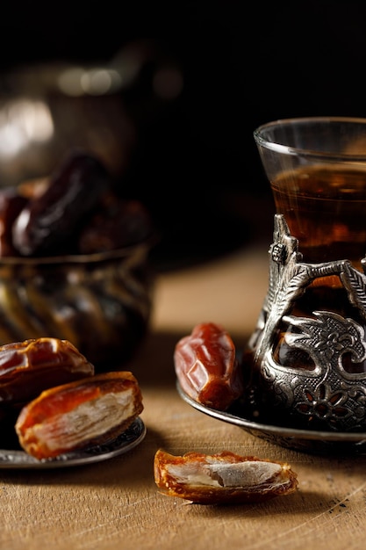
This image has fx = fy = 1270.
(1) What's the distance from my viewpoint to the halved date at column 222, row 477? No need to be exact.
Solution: approximately 363 millimetres
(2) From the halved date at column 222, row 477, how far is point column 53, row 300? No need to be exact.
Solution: approximately 123 millimetres
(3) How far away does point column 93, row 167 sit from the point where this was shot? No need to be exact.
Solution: approximately 478 millimetres
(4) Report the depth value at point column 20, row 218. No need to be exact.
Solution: approximately 461 millimetres
